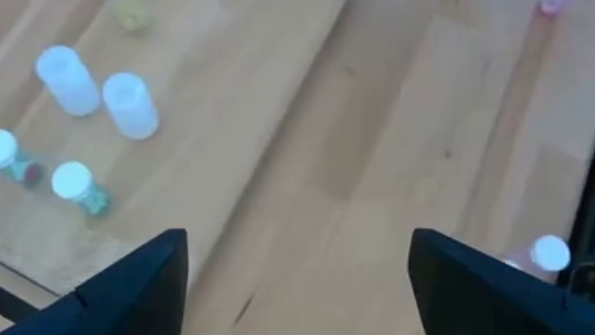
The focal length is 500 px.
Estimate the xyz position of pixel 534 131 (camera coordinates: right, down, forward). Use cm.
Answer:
(22.7, -3.4, 50.2)

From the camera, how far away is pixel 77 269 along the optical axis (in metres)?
0.370

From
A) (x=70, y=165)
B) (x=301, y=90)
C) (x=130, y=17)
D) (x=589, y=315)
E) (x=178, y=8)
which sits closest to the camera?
(x=589, y=315)

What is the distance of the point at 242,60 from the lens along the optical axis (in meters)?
0.442

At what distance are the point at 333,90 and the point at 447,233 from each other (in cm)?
17.0

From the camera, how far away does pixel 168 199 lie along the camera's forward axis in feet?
1.299

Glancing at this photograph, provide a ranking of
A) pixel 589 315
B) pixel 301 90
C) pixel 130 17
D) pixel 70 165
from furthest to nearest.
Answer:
1. pixel 301 90
2. pixel 130 17
3. pixel 70 165
4. pixel 589 315

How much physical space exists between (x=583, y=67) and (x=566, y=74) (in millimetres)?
22

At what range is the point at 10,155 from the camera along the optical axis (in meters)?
0.331

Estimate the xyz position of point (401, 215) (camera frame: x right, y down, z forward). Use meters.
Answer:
(0.092, 0.043, 0.459)

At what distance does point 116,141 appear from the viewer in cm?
40.6

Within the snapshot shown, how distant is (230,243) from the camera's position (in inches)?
17.06

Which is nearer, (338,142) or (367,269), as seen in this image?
(367,269)

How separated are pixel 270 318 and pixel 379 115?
0.216 metres

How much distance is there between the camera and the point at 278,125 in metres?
0.432

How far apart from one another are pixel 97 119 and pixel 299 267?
0.703ft

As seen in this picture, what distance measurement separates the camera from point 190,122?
1.374 feet

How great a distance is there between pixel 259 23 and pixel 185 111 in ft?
0.358

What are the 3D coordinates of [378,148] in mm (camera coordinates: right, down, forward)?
(74, -17, 477)

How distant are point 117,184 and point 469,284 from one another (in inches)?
14.08

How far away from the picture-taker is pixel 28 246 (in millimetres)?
371

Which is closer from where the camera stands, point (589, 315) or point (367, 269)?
point (589, 315)
